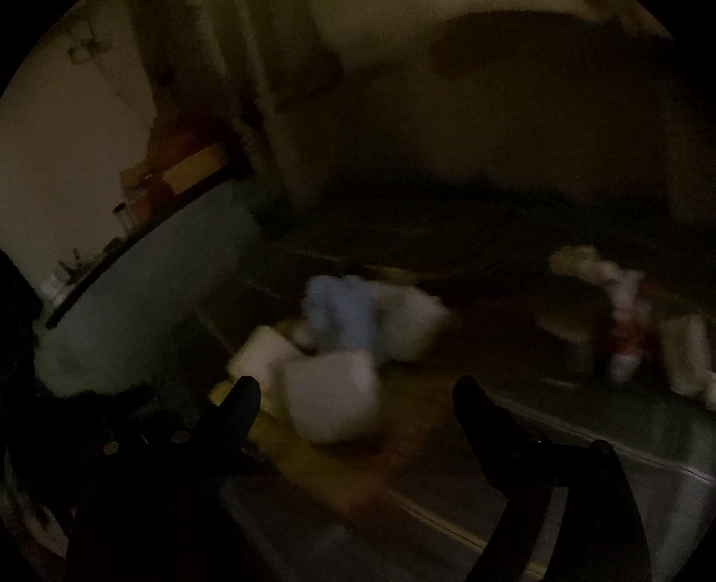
Report the depth difference of point column 337, row 208 with respect to point column 401, row 235.
17.4 centimeters
Compute the depth of point column 567, row 388 in camera coordinates.
18.3 centimeters
the depth at point column 456, row 518?
14.3 centimeters
Point column 474, row 265 farther than point column 576, row 327 by?
15.5 centimeters
I'd like to know the distance between point column 576, row 327 and point column 456, row 518.
18.0 centimeters
what is distance of point column 581, row 320 to the camera
18.5 centimeters
Measure the straight-line distance from point column 401, row 235 to point column 337, row 208.
23.9 centimeters
